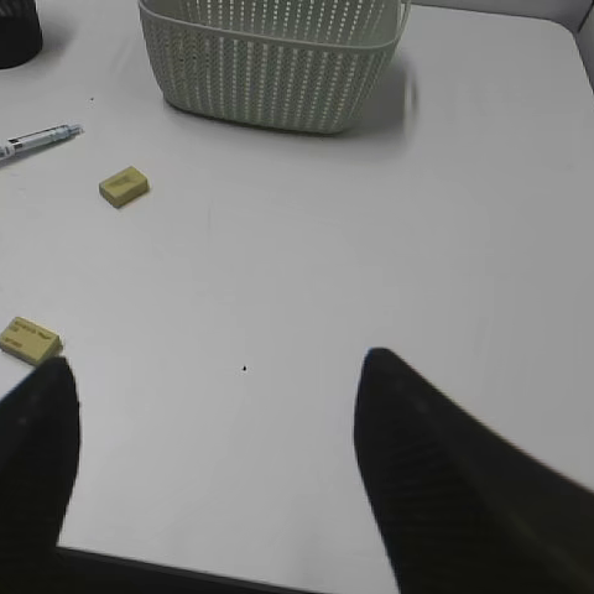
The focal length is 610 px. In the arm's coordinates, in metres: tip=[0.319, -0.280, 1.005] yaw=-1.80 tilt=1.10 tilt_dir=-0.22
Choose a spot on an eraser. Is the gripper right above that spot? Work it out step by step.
Eraser: at (27, 340)
Where the gripper would land: below the picture
Gap right in the picture ~ -0.115 m
Gap up in the picture ~ 0.145 m
Picture right, in the arm's axes = (cos(yaw), sin(yaw)) = (cos(-1.80), sin(-1.80)) = (-0.227, -0.974)
Picture up, in the arm's axes = (-sin(yaw), cos(yaw)) = (0.974, -0.227)
Move = gap right * picture right + gap up * picture up = -0.115 * (-0.227, -0.974) + 0.145 * (0.974, -0.227) = (0.167, 0.079) m
New position = tip + move = (0.319, -0.280) + (0.167, 0.079) = (0.486, -0.201) m
Length of the move = sqrt(0.167**2 + 0.079**2) = 0.185 m
Lined up (within 0.02 m)? 0.185 >= 0.02, so no
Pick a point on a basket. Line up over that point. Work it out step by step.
Basket: at (288, 64)
Where the gripper would land: below the picture
Gap right in the picture ~ 0.056 m
Gap up in the picture ~ 0.345 m
Picture right, in the arm's axes = (cos(yaw), sin(yaw)) = (cos(-1.80), sin(-1.80)) = (-0.227, -0.974)
Picture up, in the arm's axes = (-sin(yaw), cos(yaw)) = (0.974, -0.227)
Move = gap right * picture right + gap up * picture up = 0.056 * (-0.227, -0.974) + 0.345 * (0.974, -0.227) = (0.323, -0.133) m
New position = tip + move = (0.319, -0.280) + (0.323, -0.133) = (0.642, -0.413) m
Length of the move = sqrt(0.323**2 + (-0.133)**2) = 0.349 m
Already lined up (within 0.02 m)? 0.349 >= 0.02, so no
